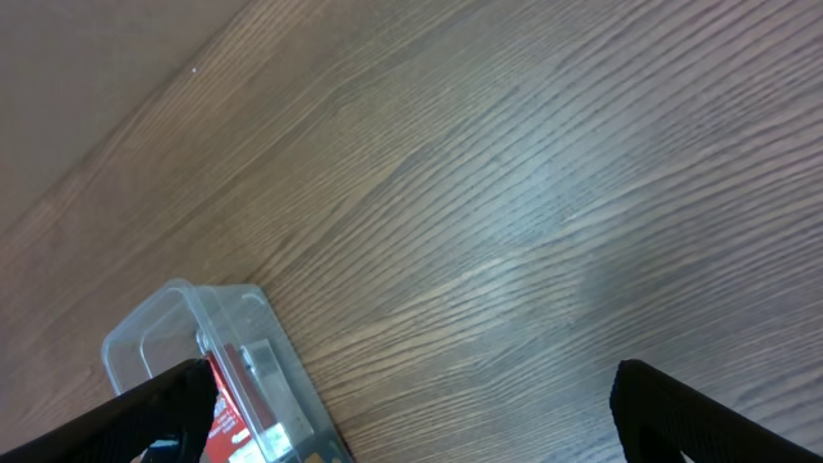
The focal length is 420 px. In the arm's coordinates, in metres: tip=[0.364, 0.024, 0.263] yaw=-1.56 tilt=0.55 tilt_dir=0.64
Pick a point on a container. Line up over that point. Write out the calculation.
Container: pixel (210, 317)
Spot straight below the gripper: (521, 274)
Offset right in the image ~ -0.256 m
Offset up in the image ~ -0.040 m
Image right, in the arm's axes = (cos(yaw), sin(yaw)) = (cos(-1.56), sin(-1.56)) = (0.011, -1.000)
Image up, in the arm's axes = (-sin(yaw), cos(yaw)) = (1.000, 0.011)
Move = offset right * image right + offset up * image up = -0.256 * (0.011, -1.000) + (-0.040) * (1.000, 0.011) = (-0.043, 0.256) m
New position = tip + move = (0.364, 0.024) + (-0.043, 0.256) = (0.321, 0.280) m
Distance to move = sqrt((-0.043)**2 + 0.256**2) = 0.260 m
Lined up already (within 0.02 m)? 0.260 >= 0.02, so no
